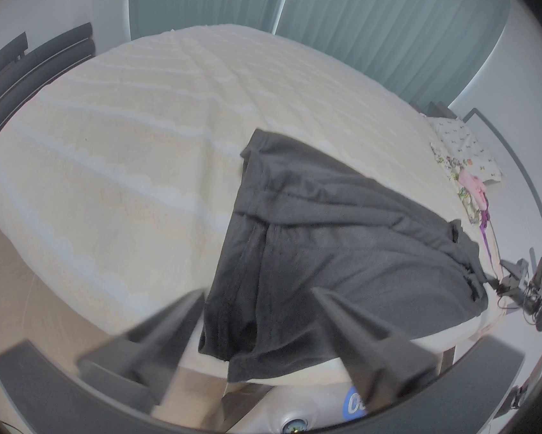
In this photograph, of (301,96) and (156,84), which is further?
(301,96)

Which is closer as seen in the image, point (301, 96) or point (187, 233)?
point (187, 233)

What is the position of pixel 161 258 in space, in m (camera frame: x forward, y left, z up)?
(0.098, 0.074, -0.029)

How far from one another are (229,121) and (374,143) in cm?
27.2

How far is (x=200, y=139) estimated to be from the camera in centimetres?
15.1

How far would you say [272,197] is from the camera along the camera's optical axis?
0.450 feet

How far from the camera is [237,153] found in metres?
0.157

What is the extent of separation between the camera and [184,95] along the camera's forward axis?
177mm

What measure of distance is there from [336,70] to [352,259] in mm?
777

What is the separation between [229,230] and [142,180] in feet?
0.287

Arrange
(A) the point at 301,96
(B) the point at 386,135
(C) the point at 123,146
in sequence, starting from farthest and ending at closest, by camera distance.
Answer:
1. (B) the point at 386,135
2. (A) the point at 301,96
3. (C) the point at 123,146

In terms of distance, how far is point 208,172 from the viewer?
0.451 ft

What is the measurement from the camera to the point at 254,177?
140 mm

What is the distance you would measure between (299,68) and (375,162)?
14.30 inches

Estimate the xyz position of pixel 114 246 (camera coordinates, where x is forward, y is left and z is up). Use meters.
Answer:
(0.088, 0.111, -0.023)

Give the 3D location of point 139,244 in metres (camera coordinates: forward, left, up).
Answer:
(0.095, 0.092, -0.021)

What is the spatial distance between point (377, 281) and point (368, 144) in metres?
0.244

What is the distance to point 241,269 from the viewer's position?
0.110 metres

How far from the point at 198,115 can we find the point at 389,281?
0.272 metres

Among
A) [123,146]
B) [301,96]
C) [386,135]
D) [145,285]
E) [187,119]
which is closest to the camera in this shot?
[145,285]

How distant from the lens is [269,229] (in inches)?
5.04

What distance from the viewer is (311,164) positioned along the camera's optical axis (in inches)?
6.69

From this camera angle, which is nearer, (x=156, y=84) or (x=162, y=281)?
(x=162, y=281)
